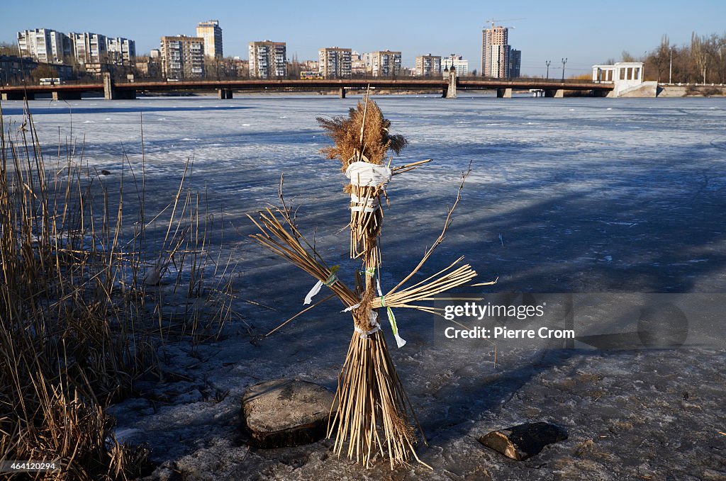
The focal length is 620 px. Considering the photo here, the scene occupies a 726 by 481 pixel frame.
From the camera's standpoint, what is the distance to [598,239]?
5.86m

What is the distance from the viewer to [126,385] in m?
2.94

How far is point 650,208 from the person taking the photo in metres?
7.23

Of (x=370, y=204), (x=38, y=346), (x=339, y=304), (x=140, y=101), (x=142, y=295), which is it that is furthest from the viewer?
(x=140, y=101)

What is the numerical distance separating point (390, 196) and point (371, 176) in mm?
6102

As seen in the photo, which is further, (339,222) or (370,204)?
(339,222)

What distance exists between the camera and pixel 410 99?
66.2 metres

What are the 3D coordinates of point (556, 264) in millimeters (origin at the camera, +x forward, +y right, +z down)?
(5035, 1571, 196)

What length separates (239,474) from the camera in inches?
90.5

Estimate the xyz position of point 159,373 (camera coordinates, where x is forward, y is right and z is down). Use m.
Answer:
(3.05, -1.01, 0.66)

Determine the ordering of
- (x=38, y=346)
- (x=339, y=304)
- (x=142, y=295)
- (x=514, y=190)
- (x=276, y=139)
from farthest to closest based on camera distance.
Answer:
(x=276, y=139) → (x=514, y=190) → (x=339, y=304) → (x=142, y=295) → (x=38, y=346)

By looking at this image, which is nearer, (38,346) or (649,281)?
(38,346)

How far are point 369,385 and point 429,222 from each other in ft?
14.2

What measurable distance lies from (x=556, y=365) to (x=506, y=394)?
19.2 inches

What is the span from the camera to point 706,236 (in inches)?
231

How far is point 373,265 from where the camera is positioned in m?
2.27

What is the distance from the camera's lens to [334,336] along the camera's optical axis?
3.63 m

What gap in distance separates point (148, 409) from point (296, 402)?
72 cm

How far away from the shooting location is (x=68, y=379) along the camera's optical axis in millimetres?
2479

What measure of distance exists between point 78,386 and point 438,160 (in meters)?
9.75

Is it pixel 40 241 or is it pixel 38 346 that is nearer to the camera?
pixel 38 346

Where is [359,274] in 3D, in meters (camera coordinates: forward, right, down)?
(2.35, -0.01, 0.13)

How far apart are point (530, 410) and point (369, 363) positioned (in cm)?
90
